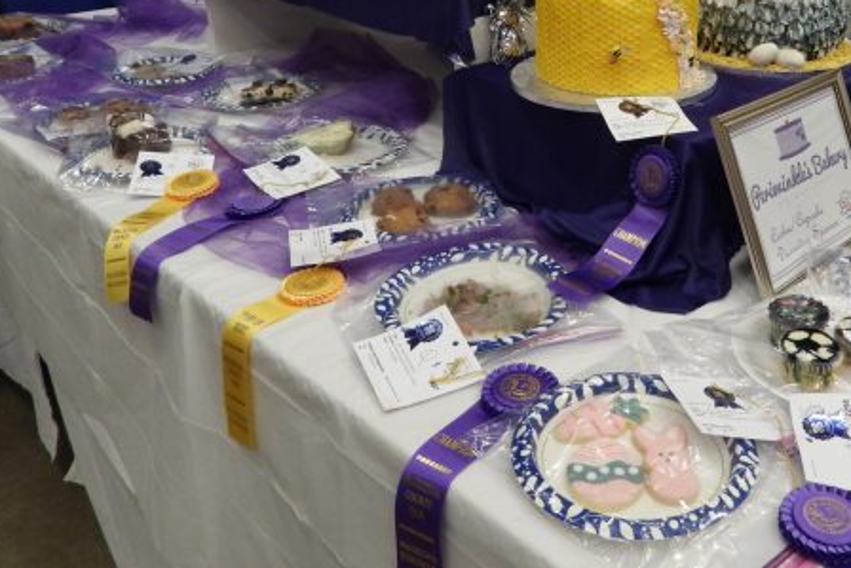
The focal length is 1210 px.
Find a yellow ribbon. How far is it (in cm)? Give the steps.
Pixel: (251, 325)
Edges: (228, 434), (316, 266)
Apparent span = √((316 − 228)² + (434 − 266)²) = 190 px
Actual span ≈ 19.2 cm
Distance = focal length × actual span ÷ apparent span = 1210 × 19.2 ÷ 190 = 122.3 cm
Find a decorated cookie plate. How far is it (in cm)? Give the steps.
Pixel: (627, 460)
Edges: (513, 435), (751, 487)
Apparent span = √((751 − 513)² + (487 − 435)²) = 244 px
Actual span ≈ 20.5 cm
Distance = focal length × actual span ÷ apparent span = 1210 × 20.5 ÷ 244 = 101.7 cm
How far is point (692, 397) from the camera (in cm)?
106.0
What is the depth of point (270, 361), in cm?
116.7
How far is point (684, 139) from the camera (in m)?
1.270
